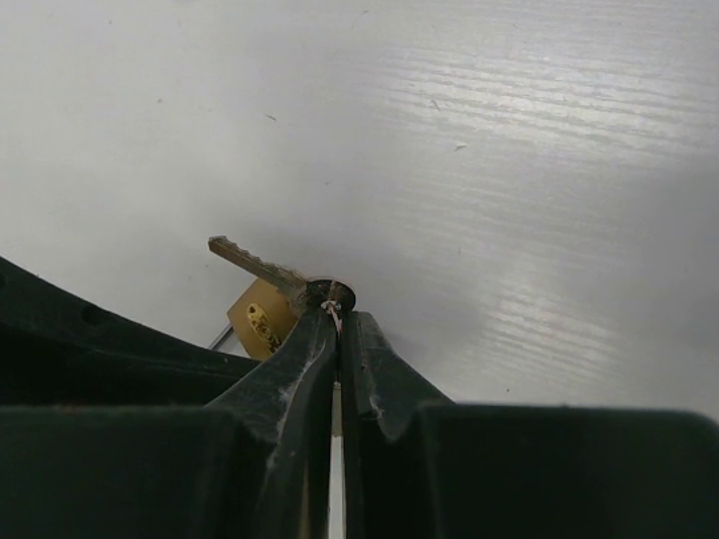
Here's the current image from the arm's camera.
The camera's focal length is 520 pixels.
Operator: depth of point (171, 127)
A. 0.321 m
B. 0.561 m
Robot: A. 0.321 m
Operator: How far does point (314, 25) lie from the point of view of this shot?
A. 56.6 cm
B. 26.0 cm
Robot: B. 26.0 cm
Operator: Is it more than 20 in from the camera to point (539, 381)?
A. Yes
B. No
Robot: B. No
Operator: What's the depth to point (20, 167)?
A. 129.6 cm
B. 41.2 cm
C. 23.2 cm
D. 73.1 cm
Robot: B. 41.2 cm
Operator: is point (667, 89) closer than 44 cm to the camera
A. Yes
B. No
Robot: A. Yes
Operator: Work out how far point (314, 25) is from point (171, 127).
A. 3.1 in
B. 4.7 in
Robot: B. 4.7 in
